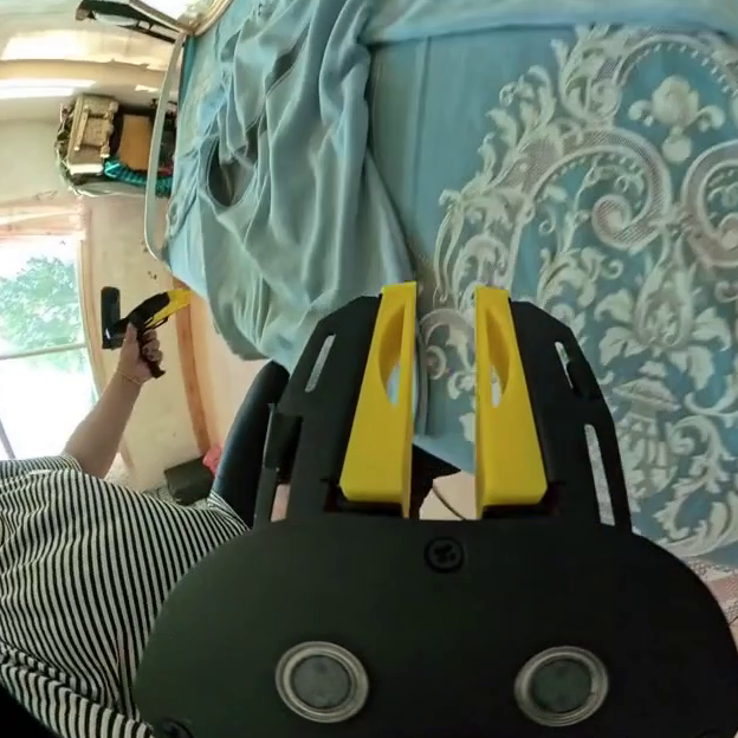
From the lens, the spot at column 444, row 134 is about 11.3 in away.
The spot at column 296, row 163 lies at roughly 18.7 in from the camera.
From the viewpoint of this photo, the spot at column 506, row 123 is 9.2 in away.
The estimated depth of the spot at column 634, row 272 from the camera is 7.6 in.
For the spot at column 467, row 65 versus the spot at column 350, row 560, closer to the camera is the spot at column 350, row 560.
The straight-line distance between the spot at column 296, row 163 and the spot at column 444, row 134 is 11.2 in.
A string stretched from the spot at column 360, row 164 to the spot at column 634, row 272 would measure 13.5 in.
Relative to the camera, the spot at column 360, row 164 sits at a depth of 14.6 in.
